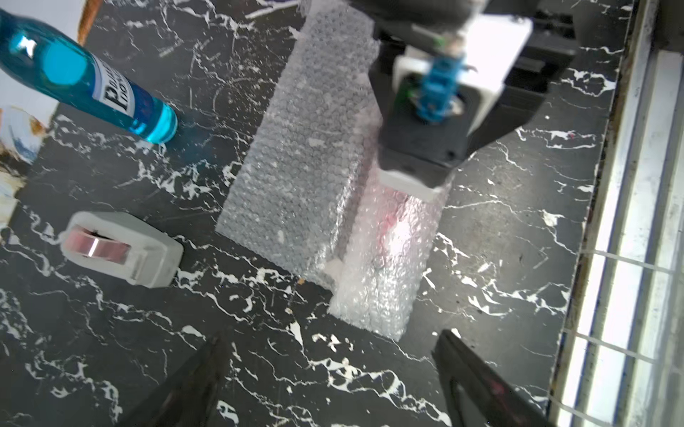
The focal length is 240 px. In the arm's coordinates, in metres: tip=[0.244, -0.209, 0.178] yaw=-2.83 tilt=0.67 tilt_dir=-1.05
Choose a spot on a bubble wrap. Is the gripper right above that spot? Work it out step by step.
Bubble wrap: pixel (295, 166)
Where the gripper would land: (360, 288)
Error right in the picture ≈ -0.074 m
Error up in the picture ≈ 0.131 m
Picture right, in the arm's axes = (cos(yaw), sin(yaw)) = (cos(-2.83), sin(-2.83)) = (-0.952, -0.307)
Picture up, in the arm's axes = (-sin(yaw), cos(yaw)) = (0.307, -0.952)
Move = error right × picture right + error up × picture up = -0.074 × (-0.952, -0.307) + 0.131 × (0.307, -0.952) = (0.111, -0.102) m
Target = tip + move = (0.244, -0.209) + (0.111, -0.102) = (0.355, -0.311) m
Distance to move = √(0.111² + (-0.102)²) = 0.151 m
Lined up (within 0.02 m)? 0.151 ≥ 0.02, so no
